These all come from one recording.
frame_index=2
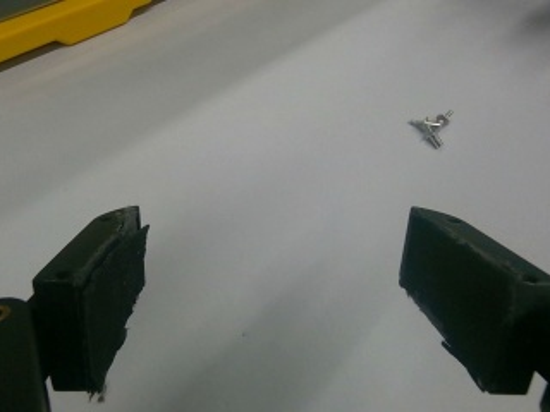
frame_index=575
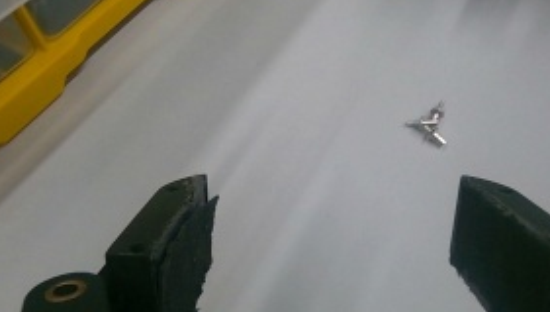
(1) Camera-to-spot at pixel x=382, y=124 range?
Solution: Approximately 10.9 inches.
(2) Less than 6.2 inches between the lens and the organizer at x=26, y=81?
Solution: nope
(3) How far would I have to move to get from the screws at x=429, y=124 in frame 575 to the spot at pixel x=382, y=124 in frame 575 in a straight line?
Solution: I get 1.2 inches.
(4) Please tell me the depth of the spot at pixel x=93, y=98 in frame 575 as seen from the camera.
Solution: It's roughly 11.5 inches from the lens.
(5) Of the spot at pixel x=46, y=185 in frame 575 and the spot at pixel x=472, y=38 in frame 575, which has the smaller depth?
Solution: Going with the spot at pixel x=46, y=185 in frame 575.
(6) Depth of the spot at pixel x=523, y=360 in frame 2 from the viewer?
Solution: 2.9 inches from the camera.
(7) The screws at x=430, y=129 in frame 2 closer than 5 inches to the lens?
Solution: nope
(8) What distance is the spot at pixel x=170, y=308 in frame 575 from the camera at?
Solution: Maybe 2.9 inches.
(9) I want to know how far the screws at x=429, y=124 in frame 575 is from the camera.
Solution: Looks like 10.7 inches.
